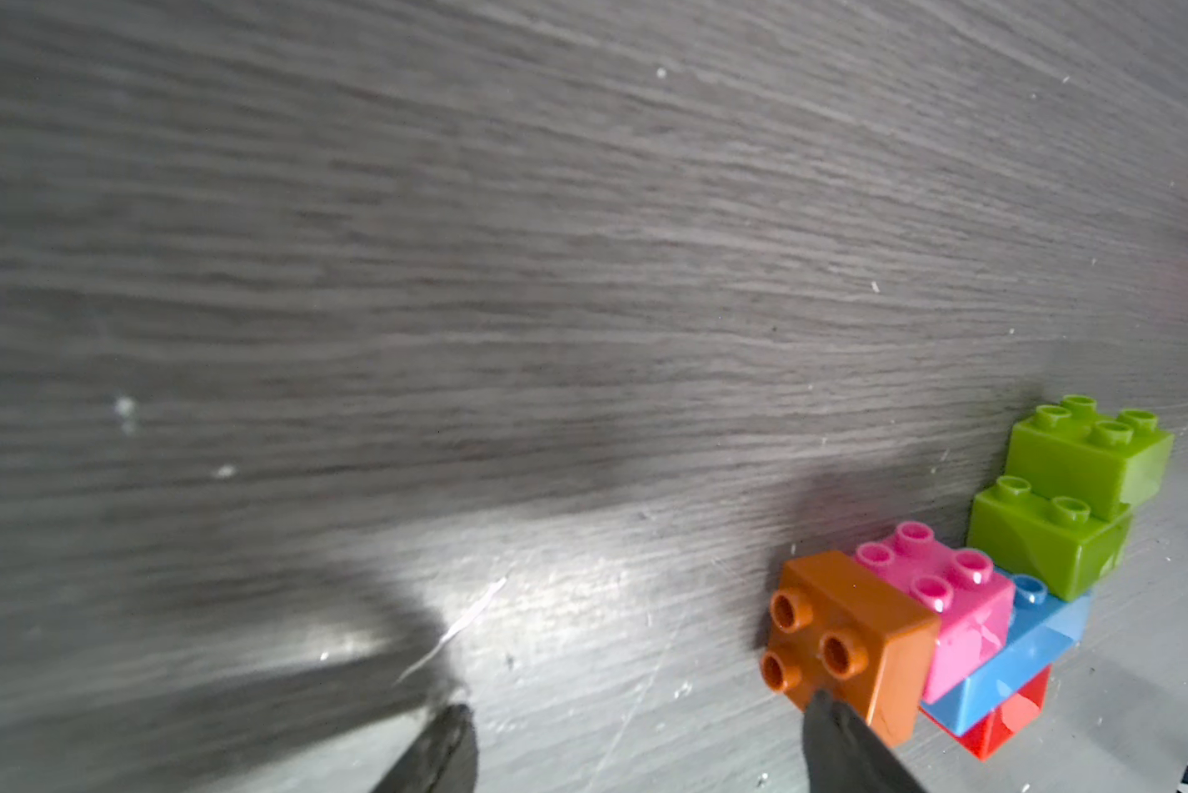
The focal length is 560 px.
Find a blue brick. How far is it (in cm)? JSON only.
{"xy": [1050, 621], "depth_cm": 14.9}
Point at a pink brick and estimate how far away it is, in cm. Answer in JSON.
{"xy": [945, 576], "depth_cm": 13.6}
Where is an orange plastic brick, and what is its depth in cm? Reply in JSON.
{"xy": [850, 632], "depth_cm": 11.8}
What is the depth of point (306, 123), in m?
0.07
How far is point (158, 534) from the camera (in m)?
0.07
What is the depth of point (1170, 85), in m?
0.17
